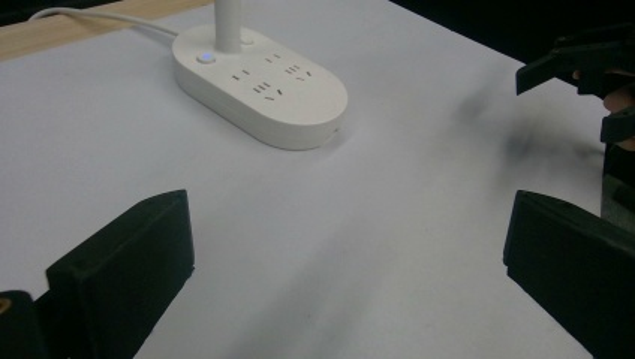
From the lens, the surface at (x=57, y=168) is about 9.0 inches away.
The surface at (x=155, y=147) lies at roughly 10.0 inches from the camera.
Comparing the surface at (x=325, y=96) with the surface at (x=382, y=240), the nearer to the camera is the surface at (x=382, y=240).
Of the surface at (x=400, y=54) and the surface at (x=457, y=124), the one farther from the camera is the surface at (x=400, y=54).
